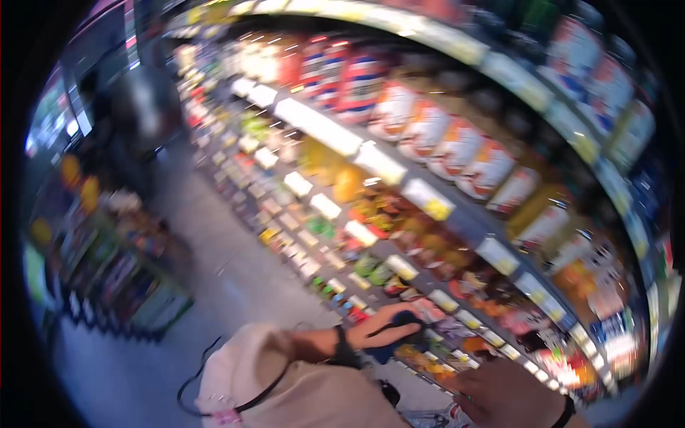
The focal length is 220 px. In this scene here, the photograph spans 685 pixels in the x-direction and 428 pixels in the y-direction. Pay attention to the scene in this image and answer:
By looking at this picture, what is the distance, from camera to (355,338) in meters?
0.368

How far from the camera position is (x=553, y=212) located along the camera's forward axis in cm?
24.0

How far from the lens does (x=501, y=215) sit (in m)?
0.359

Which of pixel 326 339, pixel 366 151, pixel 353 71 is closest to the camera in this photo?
pixel 353 71

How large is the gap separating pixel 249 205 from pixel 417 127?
1347mm

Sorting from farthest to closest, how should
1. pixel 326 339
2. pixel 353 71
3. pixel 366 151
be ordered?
1. pixel 366 151
2. pixel 326 339
3. pixel 353 71

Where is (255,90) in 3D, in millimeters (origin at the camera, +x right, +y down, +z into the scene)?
(-270, -357, 486)

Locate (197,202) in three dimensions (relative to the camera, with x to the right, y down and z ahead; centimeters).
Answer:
(-134.2, -14.6, 153.5)

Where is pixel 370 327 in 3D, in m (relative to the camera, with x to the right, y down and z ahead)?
(0.033, 0.205, 0.380)

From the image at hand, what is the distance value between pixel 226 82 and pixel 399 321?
0.819 m

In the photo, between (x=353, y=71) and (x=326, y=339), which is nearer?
(x=353, y=71)

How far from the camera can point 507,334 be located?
0.464 m

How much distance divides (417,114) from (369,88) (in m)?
0.101

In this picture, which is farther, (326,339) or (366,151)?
(366,151)

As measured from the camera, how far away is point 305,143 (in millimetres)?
585

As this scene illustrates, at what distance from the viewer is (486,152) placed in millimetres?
300

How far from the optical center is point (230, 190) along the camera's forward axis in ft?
4.799

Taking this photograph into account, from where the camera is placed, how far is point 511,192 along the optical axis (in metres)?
0.312

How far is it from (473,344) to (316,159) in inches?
33.77

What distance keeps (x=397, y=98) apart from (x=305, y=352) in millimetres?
485

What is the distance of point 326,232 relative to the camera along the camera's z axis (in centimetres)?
82.3

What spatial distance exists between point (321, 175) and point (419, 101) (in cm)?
38.3
